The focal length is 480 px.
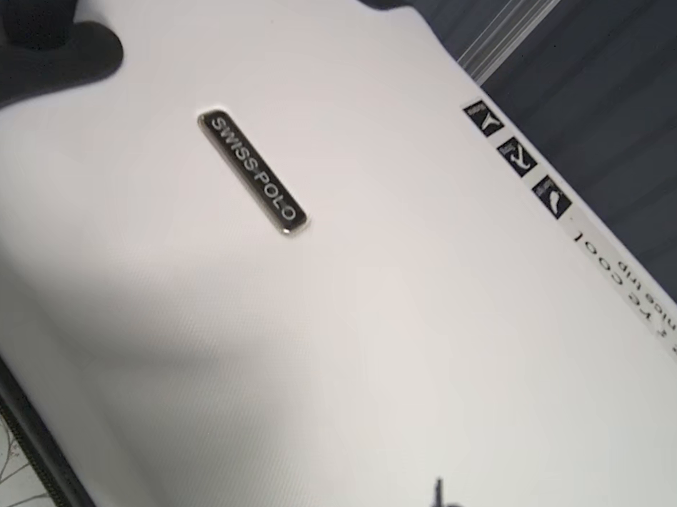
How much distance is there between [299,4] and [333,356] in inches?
7.20

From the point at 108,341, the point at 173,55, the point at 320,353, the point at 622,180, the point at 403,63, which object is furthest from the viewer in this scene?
the point at 622,180

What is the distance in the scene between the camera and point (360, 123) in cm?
23.6

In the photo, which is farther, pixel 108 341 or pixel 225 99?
pixel 225 99

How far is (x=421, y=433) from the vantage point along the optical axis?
0.17 m

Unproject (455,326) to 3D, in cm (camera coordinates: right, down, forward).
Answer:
(4.5, 2.8, 20.6)

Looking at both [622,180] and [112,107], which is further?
[622,180]

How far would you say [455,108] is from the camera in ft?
0.95

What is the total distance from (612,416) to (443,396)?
0.312 feet

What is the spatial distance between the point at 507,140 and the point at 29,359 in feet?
0.89

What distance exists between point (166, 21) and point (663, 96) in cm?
64.4

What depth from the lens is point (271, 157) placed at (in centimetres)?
19.6

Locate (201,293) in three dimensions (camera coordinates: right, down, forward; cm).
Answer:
(-4.5, 1.2, 15.2)

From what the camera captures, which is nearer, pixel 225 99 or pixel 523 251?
pixel 225 99

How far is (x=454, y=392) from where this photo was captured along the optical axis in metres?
0.19

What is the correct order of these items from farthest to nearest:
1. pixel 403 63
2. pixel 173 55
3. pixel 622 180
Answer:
pixel 622 180, pixel 403 63, pixel 173 55

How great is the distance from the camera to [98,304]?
0.14 m

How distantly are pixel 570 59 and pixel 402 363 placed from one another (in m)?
0.67

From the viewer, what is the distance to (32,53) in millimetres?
161

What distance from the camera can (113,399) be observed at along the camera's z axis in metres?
0.14

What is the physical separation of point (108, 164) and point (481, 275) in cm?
16.4

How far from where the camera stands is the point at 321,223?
0.19 m

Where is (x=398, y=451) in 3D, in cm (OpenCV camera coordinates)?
(1.8, 6.1, 16.4)
